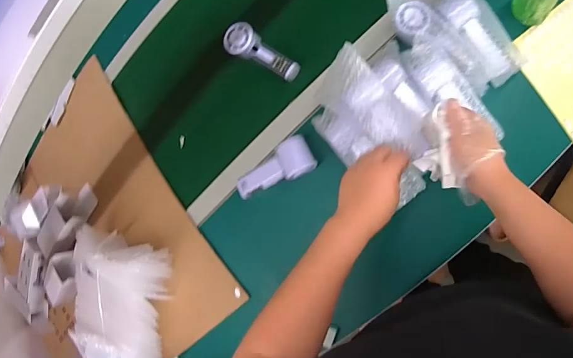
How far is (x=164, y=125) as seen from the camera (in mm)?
798

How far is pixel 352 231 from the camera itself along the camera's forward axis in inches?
14.22

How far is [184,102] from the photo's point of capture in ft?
2.543

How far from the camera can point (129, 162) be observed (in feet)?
2.741

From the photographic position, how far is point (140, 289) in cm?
71.9

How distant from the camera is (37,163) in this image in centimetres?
95.9

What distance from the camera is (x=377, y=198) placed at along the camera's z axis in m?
0.340
